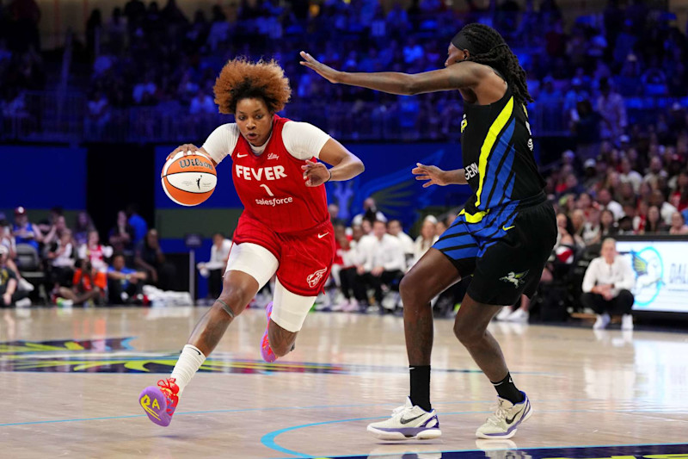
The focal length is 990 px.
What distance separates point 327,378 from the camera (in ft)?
26.2

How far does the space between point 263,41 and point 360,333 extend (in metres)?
13.6

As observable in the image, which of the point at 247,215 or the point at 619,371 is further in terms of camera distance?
the point at 619,371

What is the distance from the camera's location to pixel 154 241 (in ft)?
69.9

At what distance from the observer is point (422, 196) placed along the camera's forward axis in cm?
2247

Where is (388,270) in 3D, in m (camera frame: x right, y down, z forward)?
(0.81, 0.76, 18.14)

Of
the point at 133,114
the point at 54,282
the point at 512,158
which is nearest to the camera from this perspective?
the point at 512,158

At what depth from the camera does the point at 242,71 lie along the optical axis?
605 centimetres

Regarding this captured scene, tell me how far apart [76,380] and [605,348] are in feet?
20.6

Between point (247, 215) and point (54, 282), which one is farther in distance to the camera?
point (54, 282)

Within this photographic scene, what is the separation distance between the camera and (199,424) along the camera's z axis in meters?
5.64

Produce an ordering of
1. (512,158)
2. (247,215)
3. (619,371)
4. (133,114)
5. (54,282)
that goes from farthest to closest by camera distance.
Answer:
(133,114), (54,282), (619,371), (247,215), (512,158)

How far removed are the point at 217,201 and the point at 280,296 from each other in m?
18.0

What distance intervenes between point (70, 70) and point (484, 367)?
22296 millimetres

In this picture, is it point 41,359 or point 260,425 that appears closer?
point 260,425

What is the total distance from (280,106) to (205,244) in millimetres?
18253

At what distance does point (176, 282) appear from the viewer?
21531 mm

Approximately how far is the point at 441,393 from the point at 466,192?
15.5 metres

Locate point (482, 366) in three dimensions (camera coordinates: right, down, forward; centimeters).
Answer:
(76, 75, 539)

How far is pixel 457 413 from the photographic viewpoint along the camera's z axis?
6191mm

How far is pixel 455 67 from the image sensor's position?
496cm

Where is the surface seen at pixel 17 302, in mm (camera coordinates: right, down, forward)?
(-6202, 1389, 18734)

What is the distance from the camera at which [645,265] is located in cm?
1435
